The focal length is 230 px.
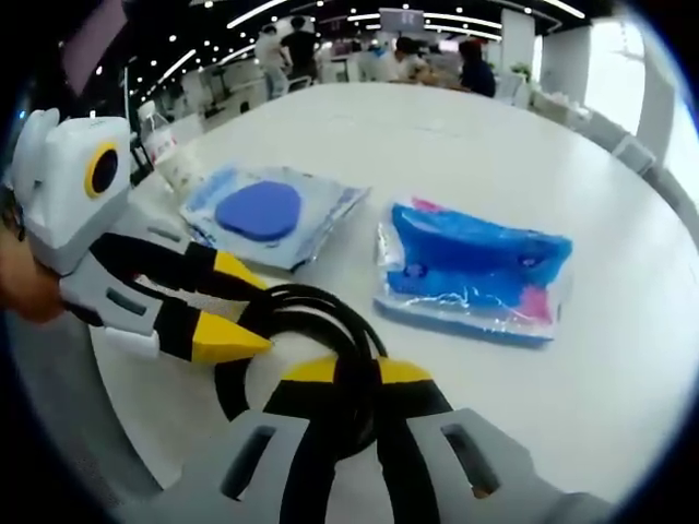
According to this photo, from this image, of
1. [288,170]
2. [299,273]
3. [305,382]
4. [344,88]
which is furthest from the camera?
[344,88]

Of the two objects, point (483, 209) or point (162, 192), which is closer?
point (483, 209)

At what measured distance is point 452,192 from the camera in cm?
22.2

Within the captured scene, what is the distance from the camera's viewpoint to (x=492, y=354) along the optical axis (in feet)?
0.382

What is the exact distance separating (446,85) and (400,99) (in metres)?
2.098

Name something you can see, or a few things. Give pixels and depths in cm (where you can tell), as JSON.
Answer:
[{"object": "table", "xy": [459, 131], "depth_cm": 34.7}, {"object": "small bottle", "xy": [161, 142]}, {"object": "crumpled blue packet", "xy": [470, 273], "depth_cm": 14.0}, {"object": "cable", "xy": [317, 311]}]

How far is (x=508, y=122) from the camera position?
0.419m

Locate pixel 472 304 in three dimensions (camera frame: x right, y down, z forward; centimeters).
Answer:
(7.4, 2.9, 12.9)

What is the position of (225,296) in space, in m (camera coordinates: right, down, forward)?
(-0.085, 0.026, 0.135)

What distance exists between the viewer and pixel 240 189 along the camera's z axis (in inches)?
9.59

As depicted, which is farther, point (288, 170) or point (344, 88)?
point (344, 88)

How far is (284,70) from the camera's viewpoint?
2098 mm

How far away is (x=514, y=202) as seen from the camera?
20.7 cm

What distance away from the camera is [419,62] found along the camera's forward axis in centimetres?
171.6

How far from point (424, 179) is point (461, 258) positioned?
13.4 centimetres

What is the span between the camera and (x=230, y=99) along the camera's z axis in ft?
11.292

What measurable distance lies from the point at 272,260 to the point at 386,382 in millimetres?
129

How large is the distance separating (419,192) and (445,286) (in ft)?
0.398
